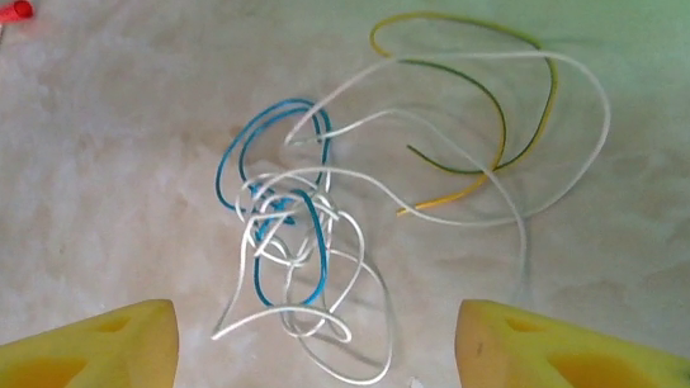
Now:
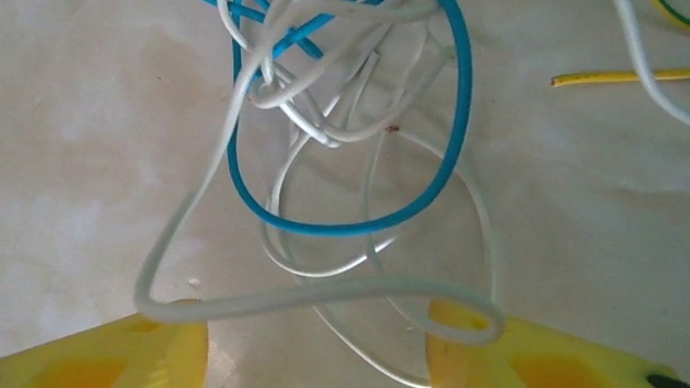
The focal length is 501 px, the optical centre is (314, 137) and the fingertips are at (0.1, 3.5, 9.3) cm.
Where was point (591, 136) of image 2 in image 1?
[423, 236]
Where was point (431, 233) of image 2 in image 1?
[361, 301]
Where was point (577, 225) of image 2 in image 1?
[426, 283]
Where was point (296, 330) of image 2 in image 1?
[305, 372]
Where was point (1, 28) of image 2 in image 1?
[143, 237]
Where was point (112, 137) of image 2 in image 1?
[204, 287]
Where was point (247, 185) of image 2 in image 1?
[266, 296]
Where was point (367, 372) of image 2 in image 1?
[343, 386]
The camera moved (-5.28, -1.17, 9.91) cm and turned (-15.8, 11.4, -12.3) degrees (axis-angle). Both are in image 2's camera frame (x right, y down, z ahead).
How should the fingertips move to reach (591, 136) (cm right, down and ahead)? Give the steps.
Same point in image 1: (423, 236)
Lens distortion: small
Without the rotation = (423, 236) rotated by (15.8, -11.4, 12.3) degrees = (313, 106)
Parallax in x = 313 - 591 = -278 px
Pixels from centre = 313 - 314 = -1 px
Depth = (focal length × move right - pixels from centre × move ahead) / parallax = (501 × (-5.28) - (-1) × 9.91) / (-278) = (-2645.28 - (-9.91)) / (-278) = -2635.37 / (-278) = 9.5 cm
Right of the camera = (x - centre x) × depth / focal length = (591 - 314) × 9.5 / 501 = 5.3 cm
Down from the camera = (y - centre y) × depth / focal length = (136 - 137) × 9.5 / 501 = 0.0 cm
Offset = (right, down, depth) - fingertips = (5.3, 0.0, 9.5) - (0.1, 3.5, 9.3) = (5.2, -3.5, 0.2) cm
Would closing now pinch that exact spot? no
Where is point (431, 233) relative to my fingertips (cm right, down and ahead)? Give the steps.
Same point in image 1: (361, 301)
Lens distortion: small
Without the rotation = (361, 301) rotated by (15.8, -11.4, 12.3) degrees = (241, 154)
Parallax in x = 241 - 431 = -190 px
Pixels from centre = 241 - 314 = -73 px
Depth = (focal length × move right - pixels from centre × move ahead) / parallax = (501 × (-5.28) - (-73) × 9.91) / (-190) = (-2645.28 - (-723.43)) / (-190) = -1921.85 / (-190) = 10.1 cm
Right of the camera = (x - centre x) × depth / focal length = (431 - 314) × 10.1 / 501 = 2.4 cm
Down from the camera = (y - centre y) × depth / focal length = (233 - 137) × 10.1 / 501 = 1.9 cm
Offset = (right, down, depth) - fingertips = (2.4, 1.9, 10.1) - (0.1, 3.5, 9.3) = (2.3, -1.6, 0.8) cm
Would closing now pinch that exact spot? maybe
